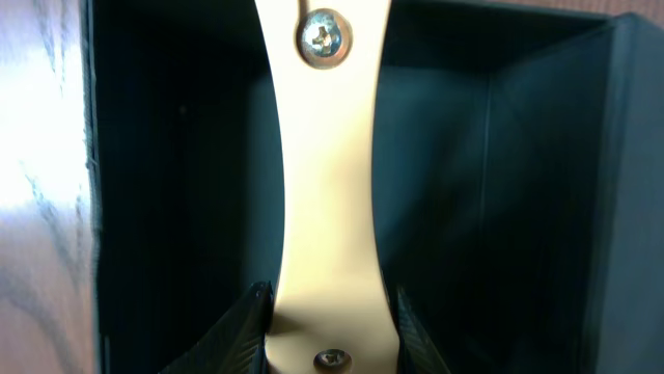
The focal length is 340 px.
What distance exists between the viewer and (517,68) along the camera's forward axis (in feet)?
0.541

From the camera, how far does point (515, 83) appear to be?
0.553 feet

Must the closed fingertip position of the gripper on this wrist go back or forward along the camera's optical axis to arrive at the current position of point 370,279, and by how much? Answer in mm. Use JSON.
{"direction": "back", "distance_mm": 19}

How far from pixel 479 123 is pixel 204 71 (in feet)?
0.519

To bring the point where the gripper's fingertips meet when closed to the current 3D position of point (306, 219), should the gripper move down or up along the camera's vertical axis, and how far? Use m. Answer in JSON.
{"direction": "up", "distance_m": 0.027}

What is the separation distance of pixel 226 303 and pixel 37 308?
4.09 inches

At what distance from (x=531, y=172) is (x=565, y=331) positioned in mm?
71

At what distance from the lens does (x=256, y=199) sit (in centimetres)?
19.1

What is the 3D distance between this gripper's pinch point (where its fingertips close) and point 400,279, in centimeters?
12.2

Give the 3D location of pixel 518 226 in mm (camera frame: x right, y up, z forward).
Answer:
(97, -21, 171)

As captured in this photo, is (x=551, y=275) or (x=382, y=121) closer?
(x=551, y=275)

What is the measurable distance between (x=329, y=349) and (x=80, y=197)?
17.5cm

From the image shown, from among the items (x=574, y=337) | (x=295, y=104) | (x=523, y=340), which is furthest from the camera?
(x=523, y=340)

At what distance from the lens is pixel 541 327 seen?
15.7 centimetres

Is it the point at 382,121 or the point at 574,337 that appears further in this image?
the point at 382,121

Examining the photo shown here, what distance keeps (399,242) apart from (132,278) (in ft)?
0.460

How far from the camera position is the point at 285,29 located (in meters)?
0.065

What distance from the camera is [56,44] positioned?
0.565 feet

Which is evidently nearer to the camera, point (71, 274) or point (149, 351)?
point (149, 351)

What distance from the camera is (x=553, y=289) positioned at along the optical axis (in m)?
0.150

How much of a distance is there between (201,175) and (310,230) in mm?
131

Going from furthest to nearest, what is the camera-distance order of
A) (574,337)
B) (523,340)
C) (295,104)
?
(523,340) → (574,337) → (295,104)

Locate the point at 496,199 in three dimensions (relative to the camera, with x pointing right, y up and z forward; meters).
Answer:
(0.095, -0.008, 0.190)

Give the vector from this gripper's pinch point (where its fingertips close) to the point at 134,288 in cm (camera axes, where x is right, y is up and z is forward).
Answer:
(-8.3, -0.9, 4.8)

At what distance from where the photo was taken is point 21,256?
0.183 metres

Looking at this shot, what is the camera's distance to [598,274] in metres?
0.132

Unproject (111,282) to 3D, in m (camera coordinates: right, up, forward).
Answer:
(-0.083, -0.037, 0.127)
